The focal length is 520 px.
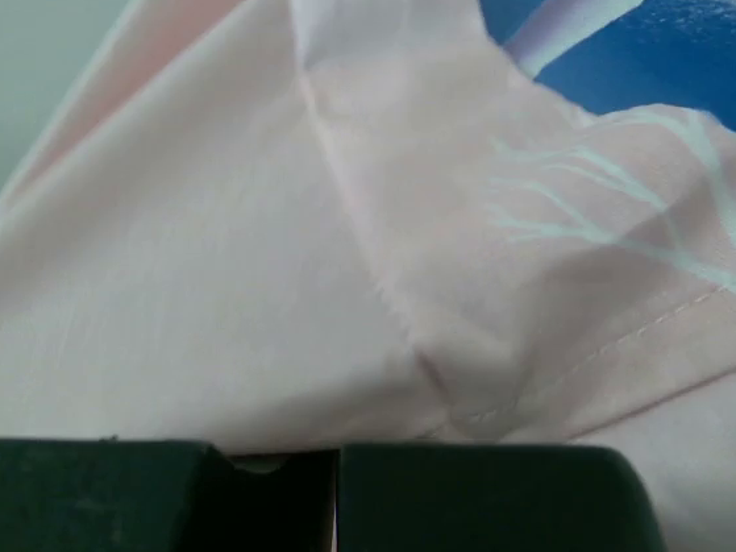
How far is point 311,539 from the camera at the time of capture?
60 millimetres

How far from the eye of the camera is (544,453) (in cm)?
3.3

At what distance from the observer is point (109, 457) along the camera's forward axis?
0.109ft

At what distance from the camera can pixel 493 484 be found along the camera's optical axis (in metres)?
0.03

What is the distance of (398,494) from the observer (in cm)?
3.1

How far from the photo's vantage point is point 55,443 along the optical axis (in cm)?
3.4

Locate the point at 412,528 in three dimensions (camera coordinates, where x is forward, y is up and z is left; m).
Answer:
(0.030, -0.015, -0.003)

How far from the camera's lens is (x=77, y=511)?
30 millimetres

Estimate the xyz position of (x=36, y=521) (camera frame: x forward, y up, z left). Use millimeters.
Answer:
(30, -15, 20)

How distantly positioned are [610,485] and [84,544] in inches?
1.26

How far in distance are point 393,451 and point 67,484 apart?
21mm

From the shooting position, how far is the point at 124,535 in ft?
0.10

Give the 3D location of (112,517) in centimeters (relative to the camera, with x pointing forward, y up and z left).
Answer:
(3.0, -1.4, 1.5)

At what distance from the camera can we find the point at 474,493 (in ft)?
0.10
